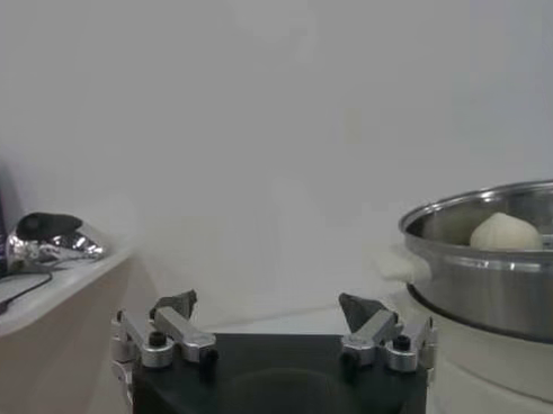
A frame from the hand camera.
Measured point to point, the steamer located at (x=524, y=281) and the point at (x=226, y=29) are 65.4cm apart.
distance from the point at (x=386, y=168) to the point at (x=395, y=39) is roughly 23.6cm
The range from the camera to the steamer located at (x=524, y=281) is 28.6cm.
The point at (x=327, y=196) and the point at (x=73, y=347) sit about 66.0cm from each other.
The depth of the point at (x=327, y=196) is 73.9cm.
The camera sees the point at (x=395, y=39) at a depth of 70.4cm.
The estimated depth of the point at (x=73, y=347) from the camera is 81.0cm.
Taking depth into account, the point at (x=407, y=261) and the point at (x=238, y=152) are 44.7cm apart.
